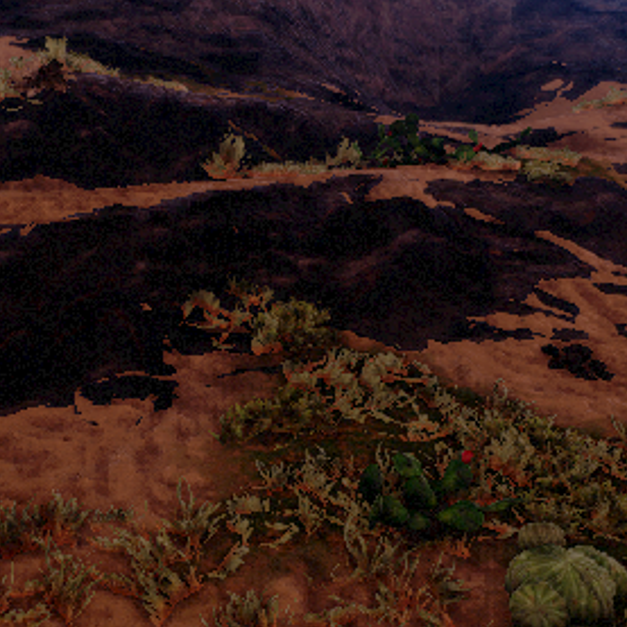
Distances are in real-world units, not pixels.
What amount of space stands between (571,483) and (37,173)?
6.09 metres

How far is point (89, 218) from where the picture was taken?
573 cm

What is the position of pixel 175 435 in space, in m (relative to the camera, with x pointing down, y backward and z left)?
(0.72, -4.13, 0.82)

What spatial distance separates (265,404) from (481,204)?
12.6ft

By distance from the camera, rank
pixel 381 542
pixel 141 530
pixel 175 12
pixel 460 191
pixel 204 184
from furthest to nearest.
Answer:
pixel 175 12
pixel 460 191
pixel 204 184
pixel 141 530
pixel 381 542

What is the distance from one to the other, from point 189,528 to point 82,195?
13.4 feet

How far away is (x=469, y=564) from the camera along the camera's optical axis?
3146 millimetres

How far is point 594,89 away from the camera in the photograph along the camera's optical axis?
53.0ft

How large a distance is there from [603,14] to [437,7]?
3.84 m

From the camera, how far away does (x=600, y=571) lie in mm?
2747

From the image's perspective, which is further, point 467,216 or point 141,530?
point 467,216

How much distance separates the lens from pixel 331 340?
207 inches

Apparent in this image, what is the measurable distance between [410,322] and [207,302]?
157 cm

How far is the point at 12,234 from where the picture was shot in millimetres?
5433

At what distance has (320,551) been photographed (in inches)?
123

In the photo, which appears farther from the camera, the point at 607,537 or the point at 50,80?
the point at 50,80

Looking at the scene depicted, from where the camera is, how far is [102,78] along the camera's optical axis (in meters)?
8.38

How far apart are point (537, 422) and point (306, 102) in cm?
767

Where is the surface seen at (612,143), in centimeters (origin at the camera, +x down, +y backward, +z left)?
(-230, -1115, -402)

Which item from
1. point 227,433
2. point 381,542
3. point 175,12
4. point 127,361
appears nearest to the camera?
point 381,542

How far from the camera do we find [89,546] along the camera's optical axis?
10.2 ft

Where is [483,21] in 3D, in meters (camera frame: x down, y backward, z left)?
(-6.60, -18.07, -3.69)

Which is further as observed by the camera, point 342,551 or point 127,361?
point 127,361
